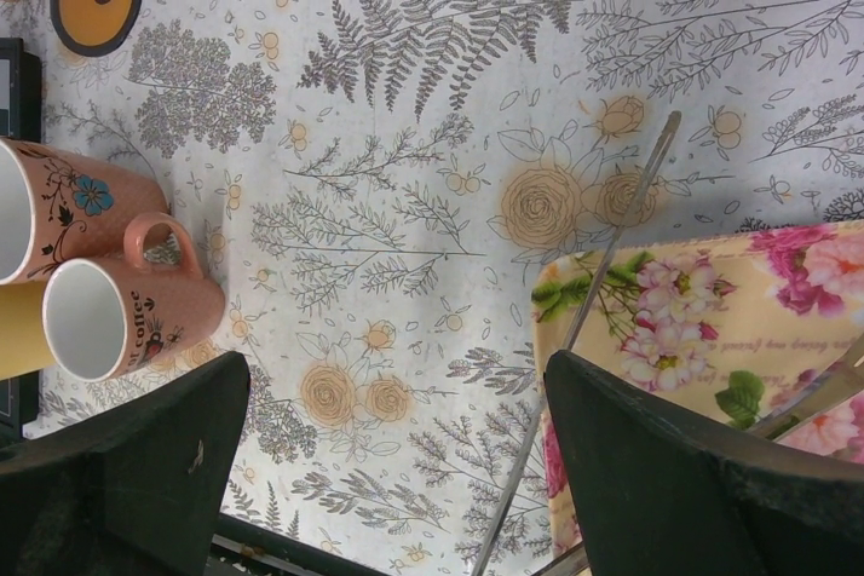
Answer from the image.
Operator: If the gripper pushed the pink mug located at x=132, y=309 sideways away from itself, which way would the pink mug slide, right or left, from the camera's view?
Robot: left
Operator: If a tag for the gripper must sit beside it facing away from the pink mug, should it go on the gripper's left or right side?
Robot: right
